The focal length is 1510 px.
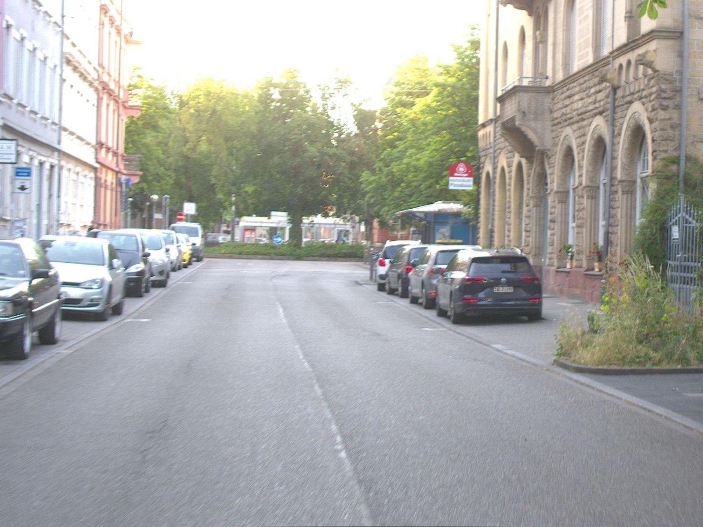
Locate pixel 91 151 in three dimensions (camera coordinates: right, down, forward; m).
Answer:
(-10.48, -4.49, 60.85)

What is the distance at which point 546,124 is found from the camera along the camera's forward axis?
38.7m

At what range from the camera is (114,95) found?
71130 millimetres

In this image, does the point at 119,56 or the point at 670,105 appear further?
the point at 119,56

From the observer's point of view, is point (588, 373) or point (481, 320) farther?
point (481, 320)

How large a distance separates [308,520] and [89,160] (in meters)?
54.9

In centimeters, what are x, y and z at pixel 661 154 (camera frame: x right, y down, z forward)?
(634, -221, 3072)

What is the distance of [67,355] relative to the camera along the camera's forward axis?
18283 millimetres

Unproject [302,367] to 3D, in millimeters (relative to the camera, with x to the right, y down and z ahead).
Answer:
(-562, 1189, 17289)

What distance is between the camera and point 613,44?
112 feet

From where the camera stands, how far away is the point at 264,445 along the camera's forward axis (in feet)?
35.9

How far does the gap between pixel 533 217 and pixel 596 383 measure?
1092 inches

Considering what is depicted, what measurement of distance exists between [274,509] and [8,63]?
35.2m

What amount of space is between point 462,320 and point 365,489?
20.6m

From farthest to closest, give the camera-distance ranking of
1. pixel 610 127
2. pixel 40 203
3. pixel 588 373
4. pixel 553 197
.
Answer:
1. pixel 40 203
2. pixel 553 197
3. pixel 610 127
4. pixel 588 373

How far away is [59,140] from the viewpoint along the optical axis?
51259mm

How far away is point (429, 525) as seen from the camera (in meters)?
8.01

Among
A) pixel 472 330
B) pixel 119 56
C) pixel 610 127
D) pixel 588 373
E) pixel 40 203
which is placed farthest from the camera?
pixel 119 56

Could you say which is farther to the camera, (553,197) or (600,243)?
(553,197)

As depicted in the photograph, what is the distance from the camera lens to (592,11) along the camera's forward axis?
35592 millimetres

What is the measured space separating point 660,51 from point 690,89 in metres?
0.93

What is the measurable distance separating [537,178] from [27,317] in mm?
28954

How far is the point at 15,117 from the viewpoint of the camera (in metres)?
42.4
